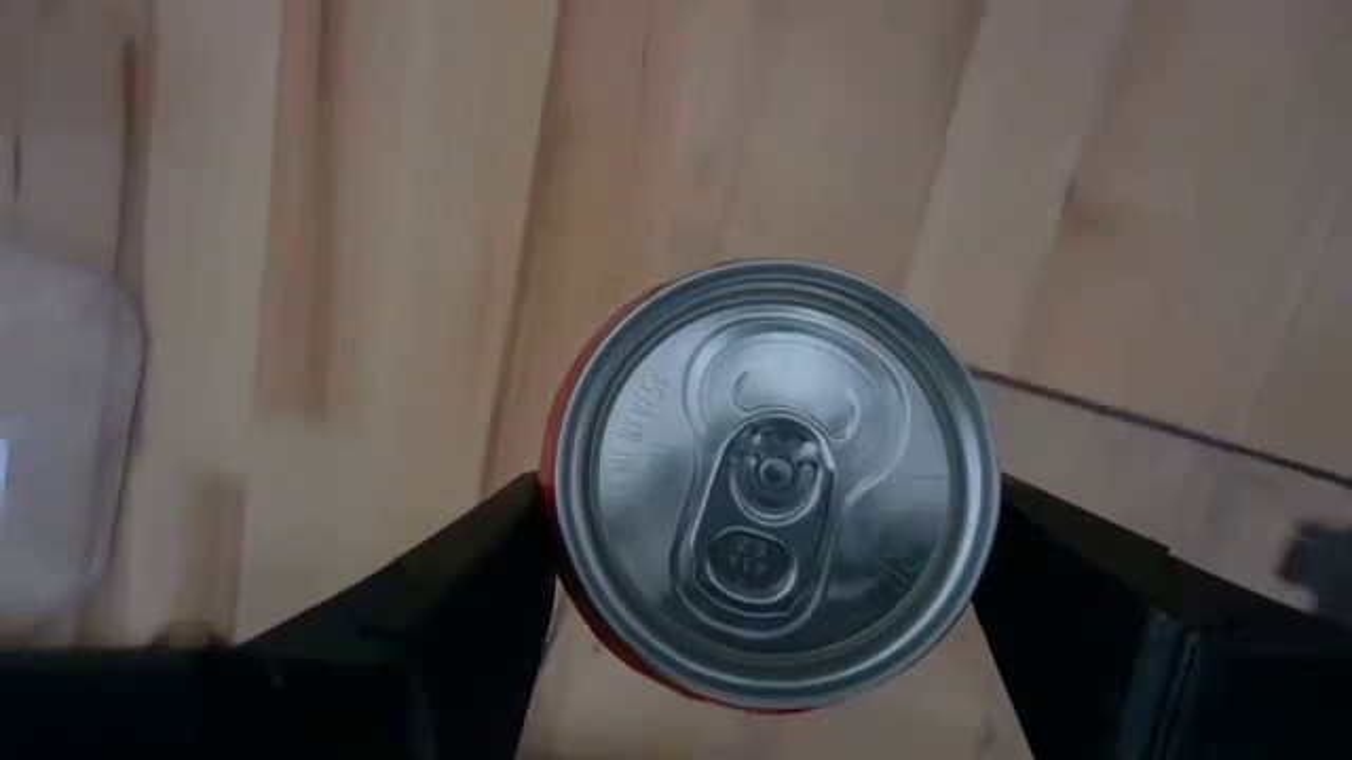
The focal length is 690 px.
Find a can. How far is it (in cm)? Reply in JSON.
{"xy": [772, 473], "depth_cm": 8.6}
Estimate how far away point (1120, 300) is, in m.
0.254
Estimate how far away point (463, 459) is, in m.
0.272
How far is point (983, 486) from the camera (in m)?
0.086
